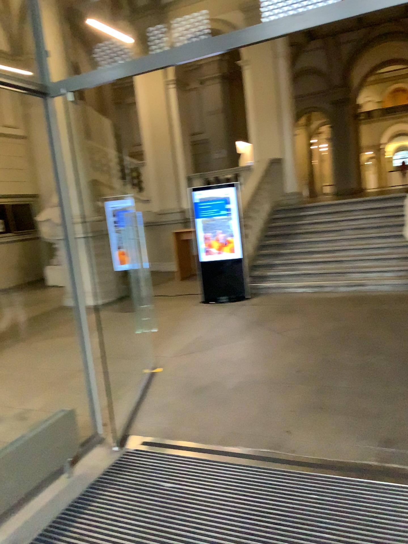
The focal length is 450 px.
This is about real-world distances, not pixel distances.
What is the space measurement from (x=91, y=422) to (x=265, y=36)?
8.74 feet

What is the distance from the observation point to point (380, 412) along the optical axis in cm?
304

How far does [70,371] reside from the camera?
4.48 meters

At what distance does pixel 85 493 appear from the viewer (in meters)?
2.51

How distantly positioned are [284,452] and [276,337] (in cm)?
223

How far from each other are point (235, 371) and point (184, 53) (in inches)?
105

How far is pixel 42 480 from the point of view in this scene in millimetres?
2545

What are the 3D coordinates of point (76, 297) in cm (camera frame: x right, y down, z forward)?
(-84, 18, 295)

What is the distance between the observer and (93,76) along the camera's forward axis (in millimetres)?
2697

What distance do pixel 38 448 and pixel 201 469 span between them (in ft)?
3.01

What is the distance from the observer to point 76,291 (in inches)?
116

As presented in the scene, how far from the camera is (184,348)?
16.1ft

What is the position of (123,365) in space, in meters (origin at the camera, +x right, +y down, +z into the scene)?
(-0.82, 0.95, 4.53)

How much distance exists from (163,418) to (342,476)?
1357 millimetres

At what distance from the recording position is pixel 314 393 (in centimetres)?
343

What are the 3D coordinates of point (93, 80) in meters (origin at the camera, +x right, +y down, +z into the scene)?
(-0.66, -1.13, 2.70)

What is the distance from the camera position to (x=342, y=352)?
13.8ft

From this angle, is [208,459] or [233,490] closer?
[233,490]

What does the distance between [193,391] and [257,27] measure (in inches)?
105
